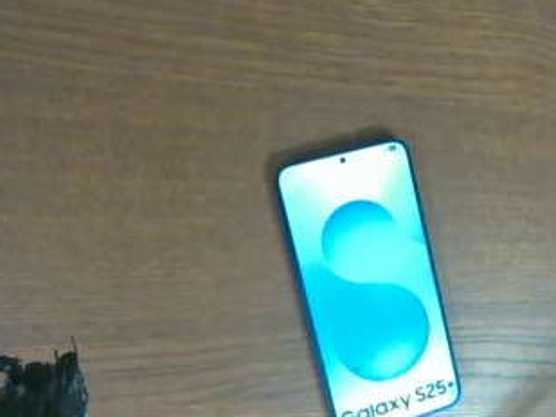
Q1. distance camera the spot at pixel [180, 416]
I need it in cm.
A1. About 32.1 cm.

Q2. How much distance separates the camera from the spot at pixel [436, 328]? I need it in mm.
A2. About 323 mm.

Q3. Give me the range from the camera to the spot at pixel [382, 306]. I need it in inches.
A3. About 12.6 in.

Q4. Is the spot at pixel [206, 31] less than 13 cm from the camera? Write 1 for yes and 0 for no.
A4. 0

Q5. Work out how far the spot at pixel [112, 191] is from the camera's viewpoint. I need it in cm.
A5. About 31.1 cm.

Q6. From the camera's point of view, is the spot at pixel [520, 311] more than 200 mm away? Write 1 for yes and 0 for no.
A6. 1

